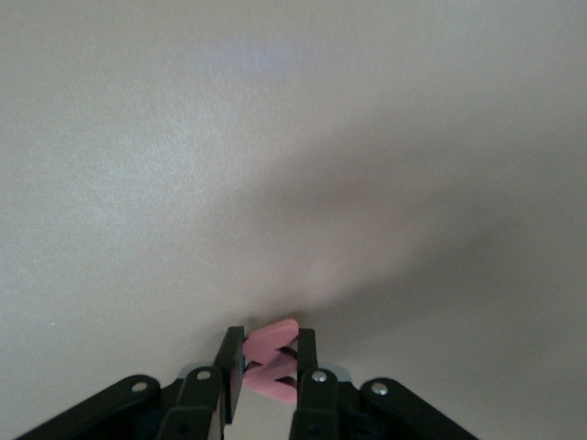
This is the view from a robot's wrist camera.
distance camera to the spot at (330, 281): 17.0 centimeters
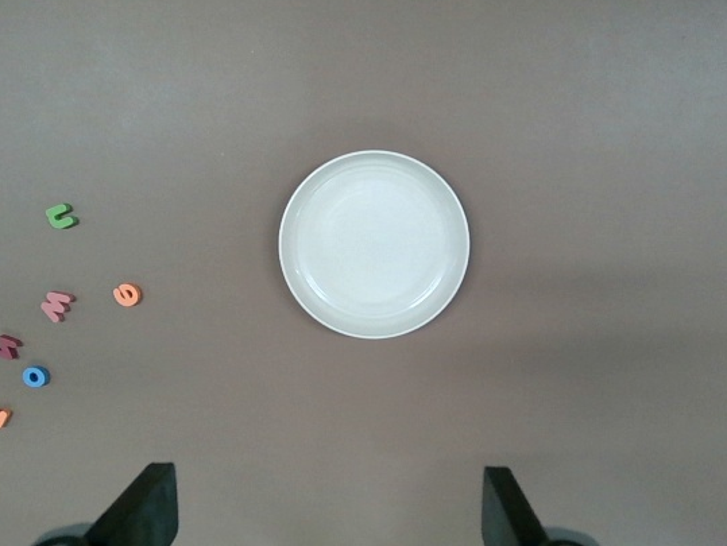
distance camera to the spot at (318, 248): 56.4 centimeters
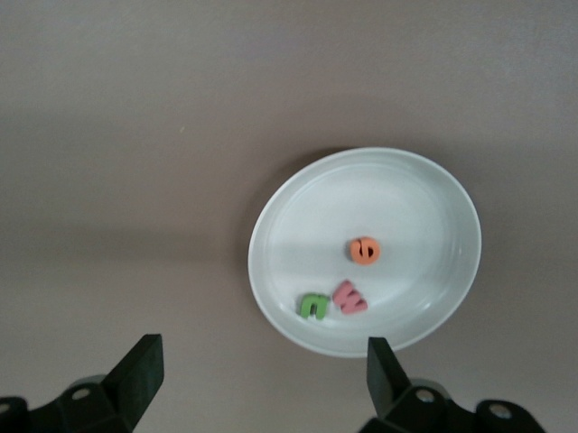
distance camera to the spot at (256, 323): 34.4 centimeters
